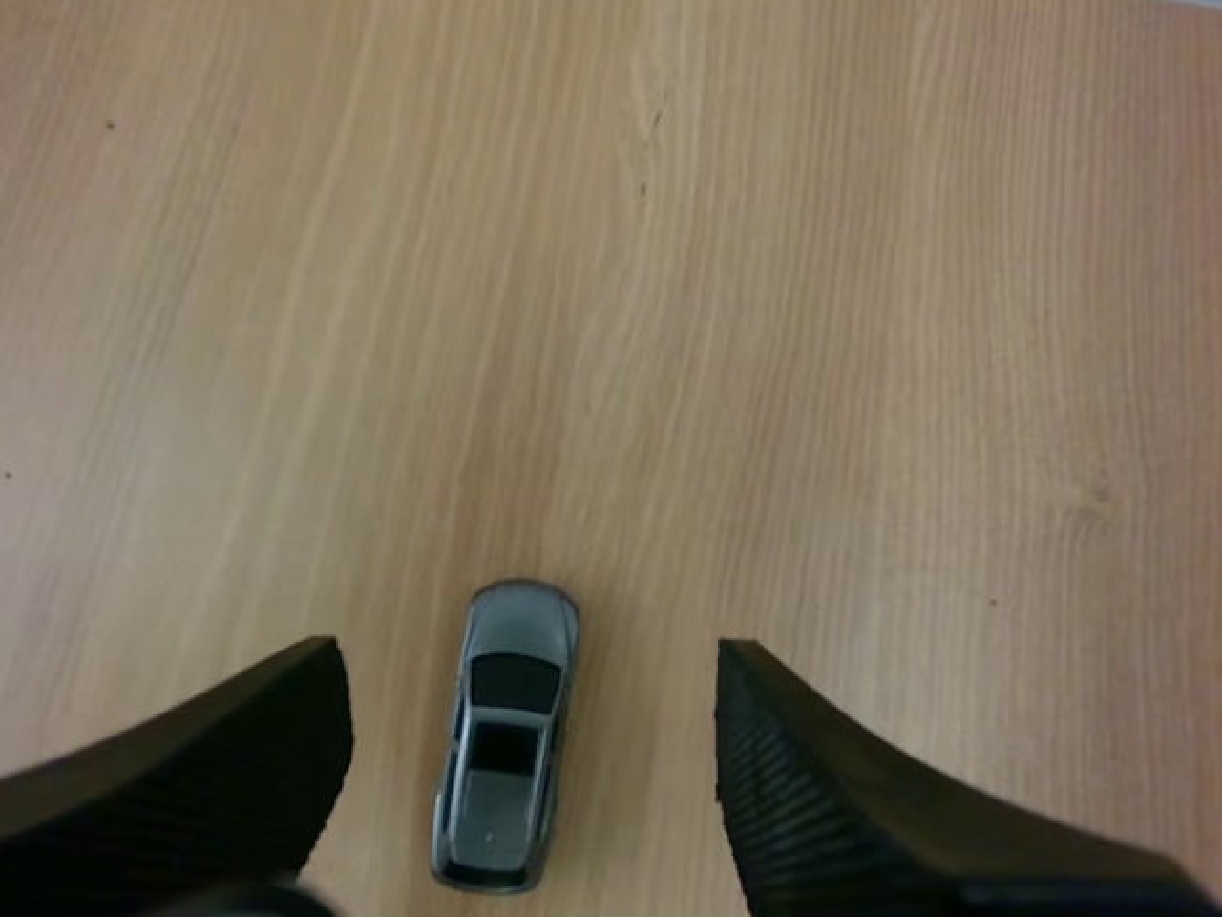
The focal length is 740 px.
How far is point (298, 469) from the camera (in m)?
0.187
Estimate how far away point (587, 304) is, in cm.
19.9
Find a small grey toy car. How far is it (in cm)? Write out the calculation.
Pixel: (493, 810)
Edge pixels: (451, 727), (562, 746)
Apparent size = sqrt((562 - 451)^2 + (746 - 727)^2) = 113 px
Real size: about 2.4 cm
Distance = focal length * real size / apparent size = 740 * 2.4 / 113 = 15.7 cm
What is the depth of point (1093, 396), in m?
0.200
